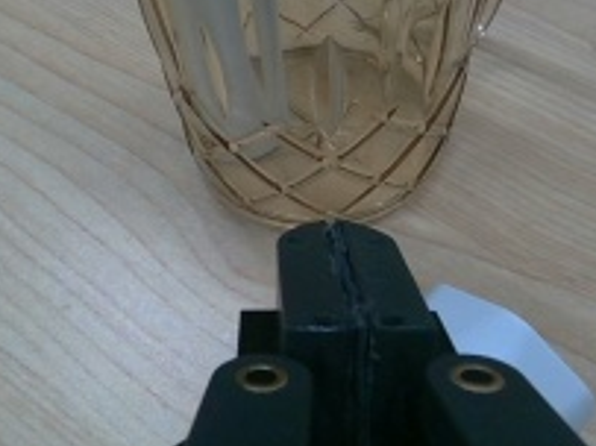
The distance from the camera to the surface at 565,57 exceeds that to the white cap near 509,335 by 10.7 centimetres.
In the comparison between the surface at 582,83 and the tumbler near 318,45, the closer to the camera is the tumbler near 318,45.
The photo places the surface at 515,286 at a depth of 15.0 centimetres.
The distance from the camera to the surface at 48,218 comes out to 16.9 centimetres.
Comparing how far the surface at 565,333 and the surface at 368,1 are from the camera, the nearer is the surface at 368,1.
